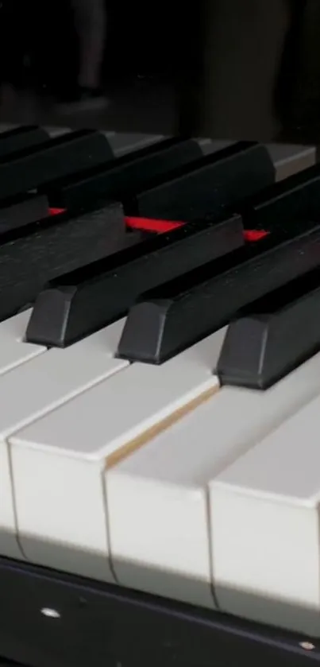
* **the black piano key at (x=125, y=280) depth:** 463 mm
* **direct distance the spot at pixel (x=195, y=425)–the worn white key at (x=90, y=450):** 25 mm
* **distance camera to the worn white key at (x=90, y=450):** 380 mm
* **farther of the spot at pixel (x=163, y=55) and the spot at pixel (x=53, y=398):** the spot at pixel (x=163, y=55)
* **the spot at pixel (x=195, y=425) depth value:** 389 mm
